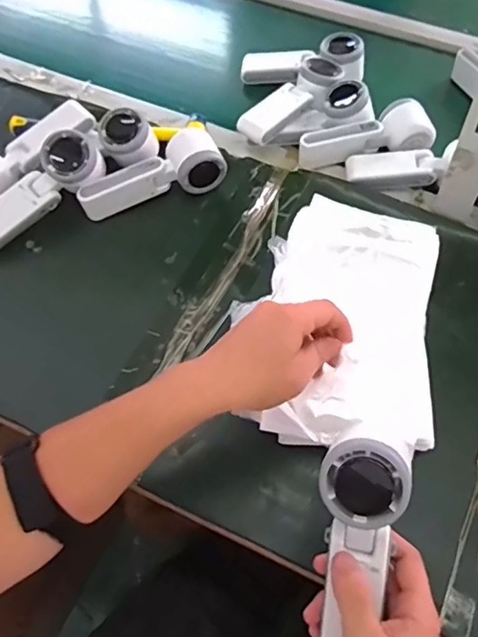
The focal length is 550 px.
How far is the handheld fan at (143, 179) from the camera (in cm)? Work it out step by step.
Edges: (89, 219), (216, 145)
Real size ≈ 17.0 cm
Apparent size = sqrt((216 - 89)^2 + (219 - 145)^2) = 147 px
Distance from the camera = focal length * real size / apparent size = 550 * 17.0 / 147 = 63.6 cm
